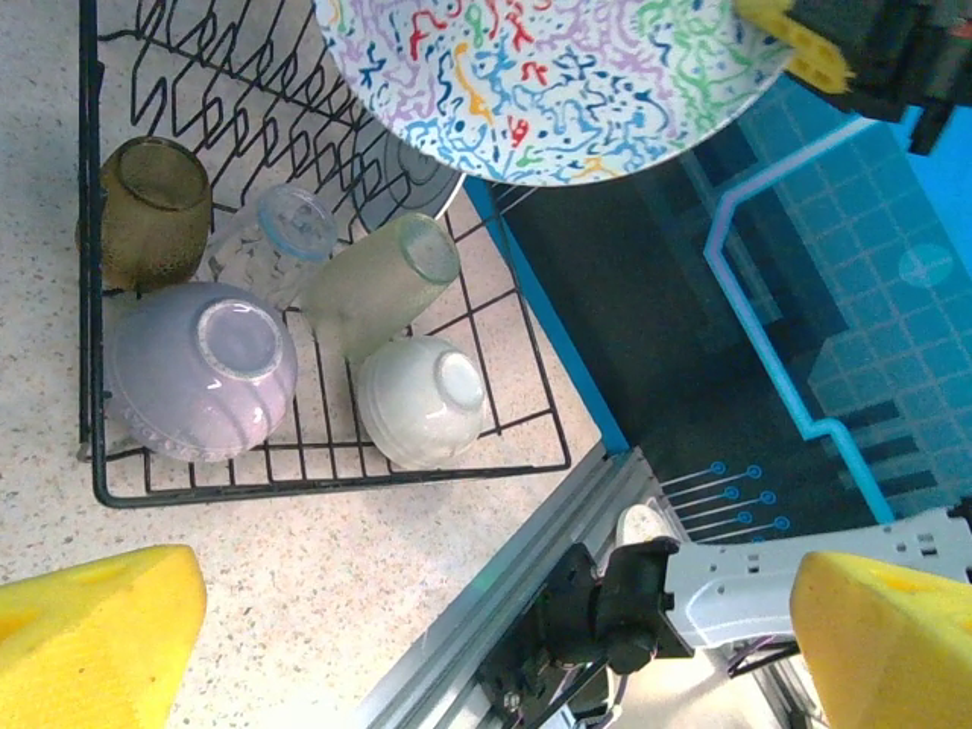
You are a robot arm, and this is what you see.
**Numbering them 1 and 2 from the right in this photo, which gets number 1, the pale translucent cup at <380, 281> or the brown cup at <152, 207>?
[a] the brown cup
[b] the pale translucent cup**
b

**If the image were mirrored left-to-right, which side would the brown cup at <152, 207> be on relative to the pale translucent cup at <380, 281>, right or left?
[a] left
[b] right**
b

